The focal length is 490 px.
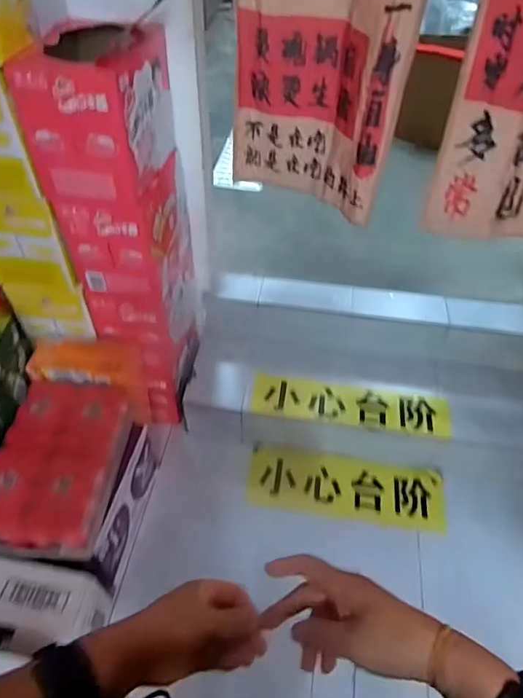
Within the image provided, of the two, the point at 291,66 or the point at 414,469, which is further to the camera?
the point at 414,469

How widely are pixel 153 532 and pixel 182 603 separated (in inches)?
47.17

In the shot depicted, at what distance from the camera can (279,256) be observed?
209.0cm

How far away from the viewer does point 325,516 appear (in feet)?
5.321

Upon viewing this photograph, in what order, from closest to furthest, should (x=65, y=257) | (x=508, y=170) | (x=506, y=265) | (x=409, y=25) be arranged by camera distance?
(x=409, y=25) → (x=65, y=257) → (x=508, y=170) → (x=506, y=265)

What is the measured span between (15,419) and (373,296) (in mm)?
1212

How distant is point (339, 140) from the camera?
1389mm

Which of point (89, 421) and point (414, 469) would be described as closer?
point (89, 421)

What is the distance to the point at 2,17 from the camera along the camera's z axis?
847mm

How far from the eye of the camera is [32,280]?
4.329 feet

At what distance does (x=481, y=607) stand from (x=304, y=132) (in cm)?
151.8

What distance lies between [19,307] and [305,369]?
949mm

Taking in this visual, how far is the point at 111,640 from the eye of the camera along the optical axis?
1.403 ft

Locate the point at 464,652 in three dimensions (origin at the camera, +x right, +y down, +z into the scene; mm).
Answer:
(143, 213, 358)

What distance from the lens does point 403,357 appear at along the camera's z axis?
68.57 inches

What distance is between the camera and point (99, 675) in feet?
1.342

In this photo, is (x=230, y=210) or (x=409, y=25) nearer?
(x=409, y=25)

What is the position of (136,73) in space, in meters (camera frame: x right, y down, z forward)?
(-0.248, -0.545, 0.946)

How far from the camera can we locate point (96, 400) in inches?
53.33

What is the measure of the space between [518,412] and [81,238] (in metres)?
1.505

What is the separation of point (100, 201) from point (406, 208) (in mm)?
1386

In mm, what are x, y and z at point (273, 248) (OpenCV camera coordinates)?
(50, -432, 2075)

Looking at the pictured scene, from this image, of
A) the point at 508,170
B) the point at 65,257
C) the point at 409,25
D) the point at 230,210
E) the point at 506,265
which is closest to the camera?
the point at 409,25
